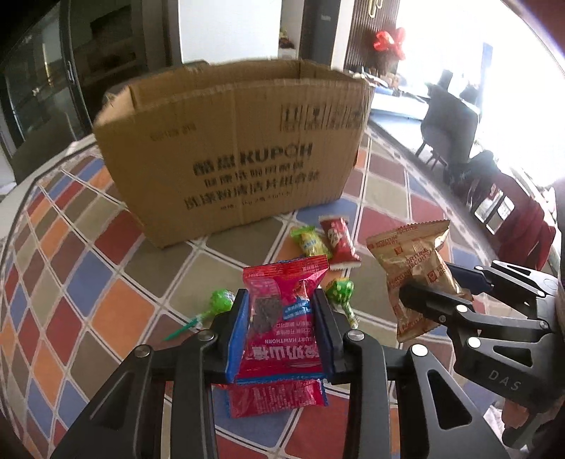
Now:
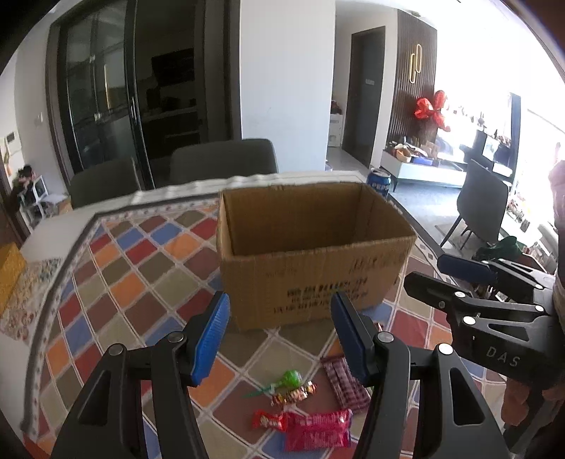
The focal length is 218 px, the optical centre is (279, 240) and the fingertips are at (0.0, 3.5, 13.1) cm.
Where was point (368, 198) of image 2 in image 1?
[309, 74]
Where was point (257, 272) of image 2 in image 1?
[140, 134]
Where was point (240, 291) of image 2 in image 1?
[128, 174]
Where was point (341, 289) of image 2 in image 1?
[276, 161]
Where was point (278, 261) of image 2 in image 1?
[163, 111]
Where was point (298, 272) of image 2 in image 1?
[198, 129]
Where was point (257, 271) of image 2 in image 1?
[139, 133]
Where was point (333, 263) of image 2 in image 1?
[250, 111]
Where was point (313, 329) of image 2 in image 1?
[251, 235]
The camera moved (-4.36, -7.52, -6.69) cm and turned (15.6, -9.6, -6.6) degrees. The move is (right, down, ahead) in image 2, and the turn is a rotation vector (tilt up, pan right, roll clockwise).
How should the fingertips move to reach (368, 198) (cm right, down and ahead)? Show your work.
Match in image 1: (309, 74)
Lens distortion: too large to triangulate
Depth by eye ≈ 32.8 cm
Right of the camera ≈ 14.4 cm
Down from the camera ≈ -6.7 cm
From the fingertips = (right, down, depth) - fingertips = (14.4, -6.7, 32.8) - (0.0, 3.5, 13.1) = (14.4, -10.2, 19.7) cm
Would the fingertips close on that exact spot? no
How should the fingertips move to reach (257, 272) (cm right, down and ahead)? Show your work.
Match in image 1: (140, 134)
Lens distortion: too large to triangulate
Depth by eye ≈ 20.5 cm
Right of the camera = (x - centre x) · depth / focal length = (257 - 279) · 20.5 / 218 = -2.1 cm
Down from the camera = (y - centre y) · depth / focal length = (272 - 240) · 20.5 / 218 = 3.0 cm
From the fingertips = (right, down, depth) - fingertips = (-2.1, 3.0, 20.5) - (0.0, 3.5, 13.1) = (-2.1, -0.5, 7.4) cm
Would the fingertips close on that exact spot? no
